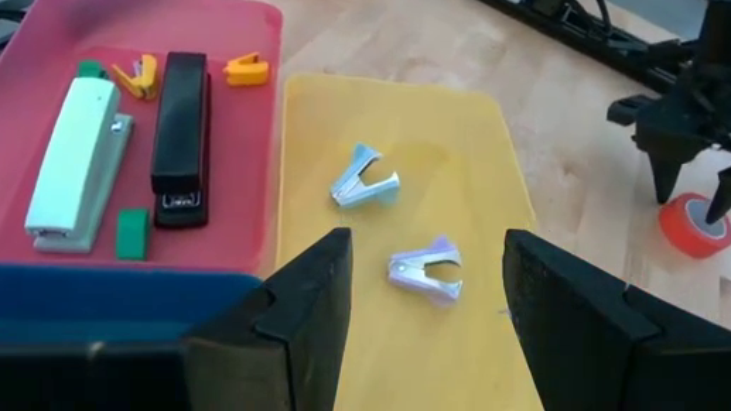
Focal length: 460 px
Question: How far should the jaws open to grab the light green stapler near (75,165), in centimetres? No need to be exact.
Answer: The light green stapler near (75,165): about 5 cm.

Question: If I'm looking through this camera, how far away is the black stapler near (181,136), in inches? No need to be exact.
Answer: 12 in or so.

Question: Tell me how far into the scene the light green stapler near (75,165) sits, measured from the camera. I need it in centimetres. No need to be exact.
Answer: Approximately 30 cm.

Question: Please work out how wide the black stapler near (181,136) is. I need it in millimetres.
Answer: Around 34 mm across.

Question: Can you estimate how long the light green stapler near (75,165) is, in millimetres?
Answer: Around 122 mm long.

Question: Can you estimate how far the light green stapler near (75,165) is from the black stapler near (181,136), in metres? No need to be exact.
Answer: Looks like 0.07 m.

